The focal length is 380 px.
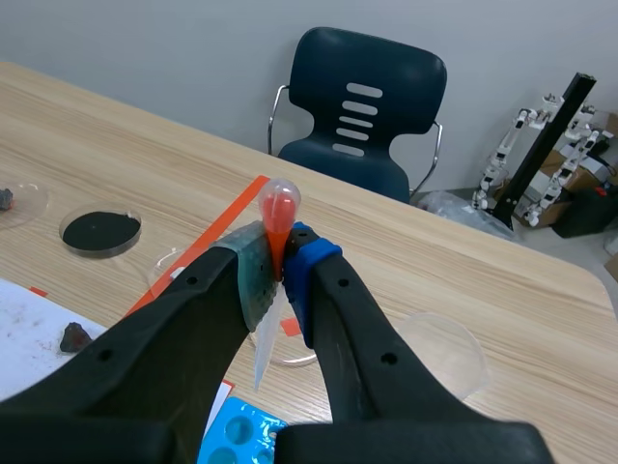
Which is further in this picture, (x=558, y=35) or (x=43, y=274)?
(x=558, y=35)

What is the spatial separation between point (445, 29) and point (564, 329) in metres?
1.07

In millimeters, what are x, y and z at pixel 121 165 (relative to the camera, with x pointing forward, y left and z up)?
(555, 286, 95)

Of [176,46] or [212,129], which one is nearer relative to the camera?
[176,46]

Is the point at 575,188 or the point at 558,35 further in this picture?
the point at 575,188

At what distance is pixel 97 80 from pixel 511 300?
3.798 feet

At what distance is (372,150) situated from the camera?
124.7 cm

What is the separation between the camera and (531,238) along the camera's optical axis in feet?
5.99

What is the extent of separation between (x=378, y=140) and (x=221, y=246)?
1184 millimetres

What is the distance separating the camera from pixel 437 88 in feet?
3.41

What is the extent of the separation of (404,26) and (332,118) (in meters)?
0.36

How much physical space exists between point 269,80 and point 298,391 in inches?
40.85

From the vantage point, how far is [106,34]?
978 mm

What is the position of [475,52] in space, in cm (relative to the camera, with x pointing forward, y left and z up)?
(130.1, -55.9, 61.6)

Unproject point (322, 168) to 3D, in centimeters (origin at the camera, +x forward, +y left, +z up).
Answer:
(119.5, -2.3, 19.3)

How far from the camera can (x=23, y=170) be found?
509mm

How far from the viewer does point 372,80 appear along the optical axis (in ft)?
3.56

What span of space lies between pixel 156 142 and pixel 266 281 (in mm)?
576

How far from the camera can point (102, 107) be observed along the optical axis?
2.180ft

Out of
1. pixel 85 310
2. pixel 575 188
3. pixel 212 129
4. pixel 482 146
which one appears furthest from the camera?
pixel 575 188

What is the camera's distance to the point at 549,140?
1.53 meters

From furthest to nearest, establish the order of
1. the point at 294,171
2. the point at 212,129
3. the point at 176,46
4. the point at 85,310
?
the point at 212,129, the point at 176,46, the point at 294,171, the point at 85,310

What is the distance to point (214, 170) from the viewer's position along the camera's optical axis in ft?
1.93
